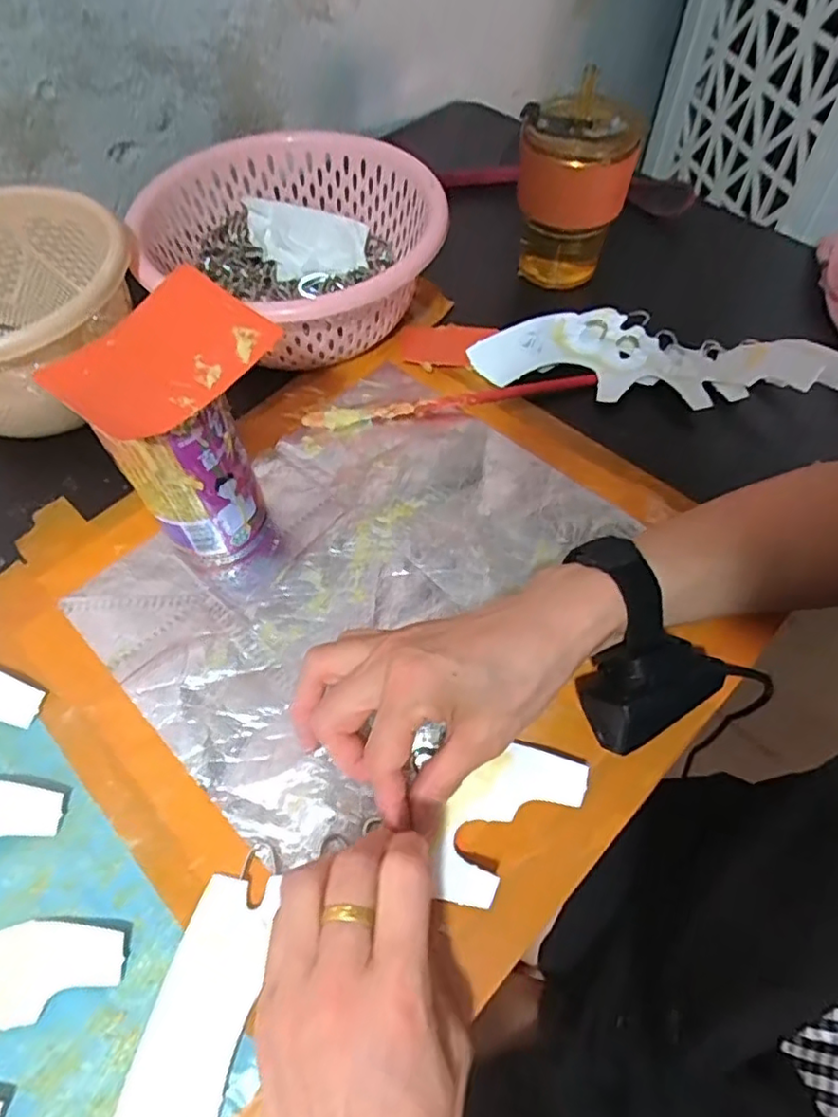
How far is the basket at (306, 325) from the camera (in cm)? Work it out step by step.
Opposite edges: (124, 219), (449, 217)
Real size across the line of sight: about 25.6 cm
Size in the image = sqrt((449 - 124)^2 + (219 - 217)^2) = 325 px
Focal length: about 610 px
Depth = focal length * real size / size in the image = 610 * 25.6 / 325 = 48.0 cm
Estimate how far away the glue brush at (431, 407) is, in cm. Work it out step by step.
Opposite edges: (302, 424), (595, 385)
Real size across the line of sight: about 21.8 cm
Size in the image = sqrt((595 - 302)^2 + (424 - 385)^2) = 296 px
Depth = focal length * real size / size in the image = 610 * 21.8 / 296 = 44.9 cm
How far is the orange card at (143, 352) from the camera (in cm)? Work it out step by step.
Opposite edges: (83, 420), (245, 304)
Real size across the line of sight: about 9.8 cm
Size in the image = sqrt((245 - 83)^2 + (420 - 304)^2) = 199 px
Depth = focal length * real size / size in the image = 610 * 9.8 / 199 = 30.0 cm
